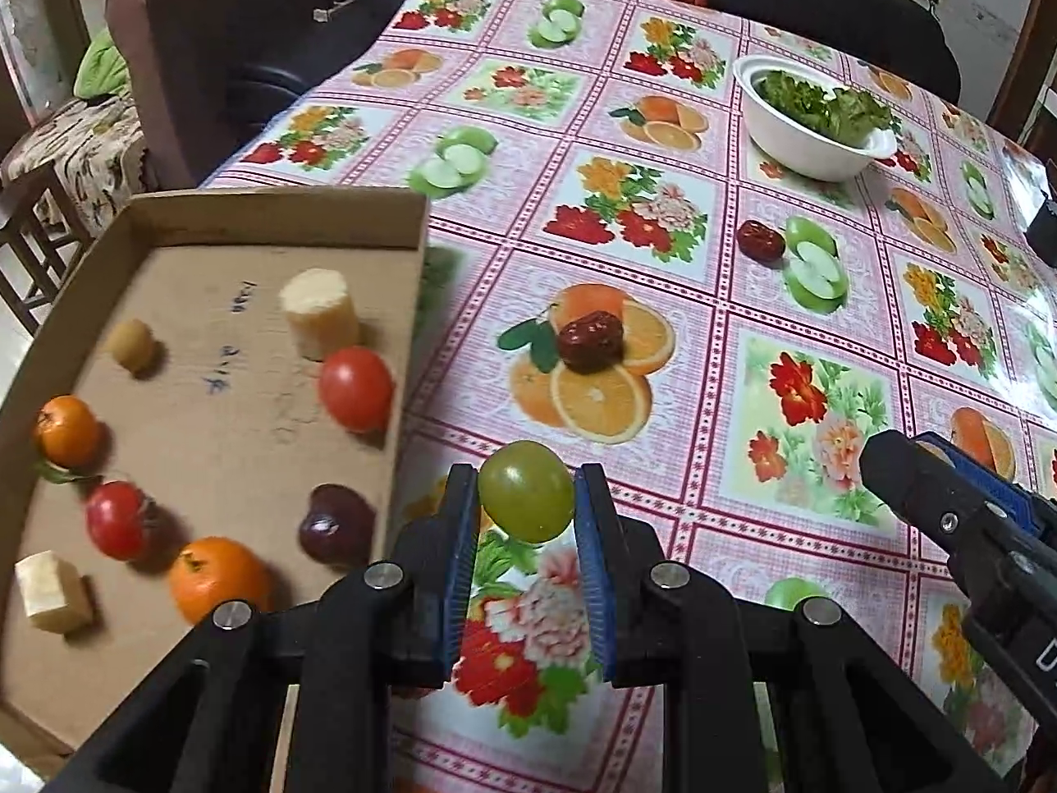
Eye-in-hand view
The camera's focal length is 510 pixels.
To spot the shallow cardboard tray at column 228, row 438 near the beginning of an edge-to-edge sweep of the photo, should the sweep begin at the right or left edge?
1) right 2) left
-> 2
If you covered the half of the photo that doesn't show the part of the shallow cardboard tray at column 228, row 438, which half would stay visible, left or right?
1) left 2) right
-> 1
